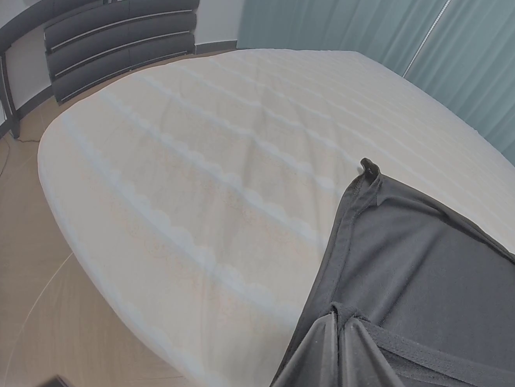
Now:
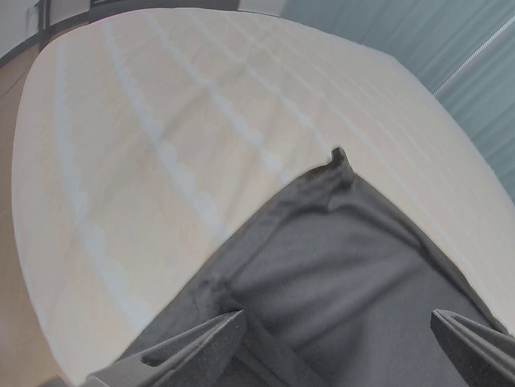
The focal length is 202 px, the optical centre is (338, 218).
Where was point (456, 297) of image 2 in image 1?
[477, 245]
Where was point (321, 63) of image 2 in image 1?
[312, 85]
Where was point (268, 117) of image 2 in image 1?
[305, 149]
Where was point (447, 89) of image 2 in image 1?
[414, 67]
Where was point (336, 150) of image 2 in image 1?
[363, 160]
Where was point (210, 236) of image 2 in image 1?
[314, 245]
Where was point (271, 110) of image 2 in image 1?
[304, 143]
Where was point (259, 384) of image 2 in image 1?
[382, 327]
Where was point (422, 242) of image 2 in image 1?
[441, 211]
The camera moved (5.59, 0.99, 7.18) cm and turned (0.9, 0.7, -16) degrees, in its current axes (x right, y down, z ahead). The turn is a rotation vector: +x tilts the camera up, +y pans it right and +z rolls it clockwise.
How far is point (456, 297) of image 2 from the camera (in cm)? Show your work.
In image 1: (477, 245)
Lens distortion: too large to triangulate
Depth by eye ≈ 23.7 cm
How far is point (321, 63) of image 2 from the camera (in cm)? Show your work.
In image 1: (312, 85)
Lens distortion: too large to triangulate
Depth by eye ≈ 35.7 cm
